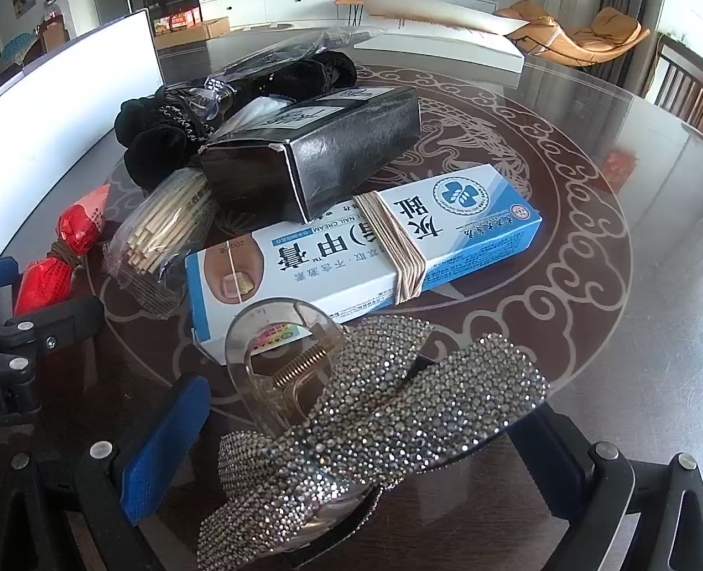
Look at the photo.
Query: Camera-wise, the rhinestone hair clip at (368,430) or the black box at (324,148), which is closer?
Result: I'd say the rhinestone hair clip.
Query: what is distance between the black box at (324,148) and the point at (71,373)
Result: Around 14.7 cm, point to point.
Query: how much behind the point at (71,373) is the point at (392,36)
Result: Around 19.9 cm, I think.
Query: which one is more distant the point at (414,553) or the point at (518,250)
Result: The point at (518,250), it's more distant.
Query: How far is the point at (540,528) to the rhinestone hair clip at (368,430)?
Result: It comes to 8.6 cm.
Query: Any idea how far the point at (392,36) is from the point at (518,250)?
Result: The distance is about 31.8 cm.
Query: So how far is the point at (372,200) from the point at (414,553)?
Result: 13.0 cm
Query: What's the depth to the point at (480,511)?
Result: Depth: 9.1 cm.
